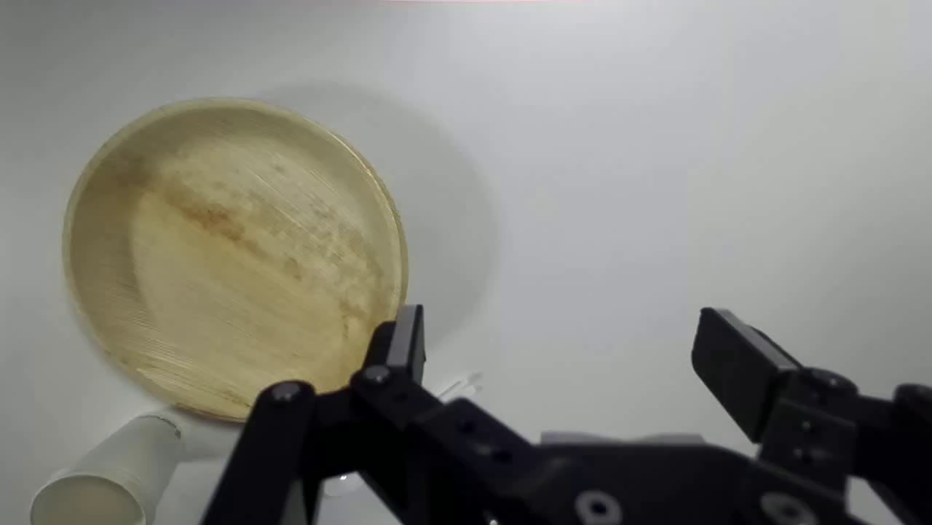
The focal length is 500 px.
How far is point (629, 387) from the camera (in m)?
0.494
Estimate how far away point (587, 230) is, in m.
0.450
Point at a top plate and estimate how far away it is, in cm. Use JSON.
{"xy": [237, 252], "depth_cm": 40.0}
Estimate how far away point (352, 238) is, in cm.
40.0
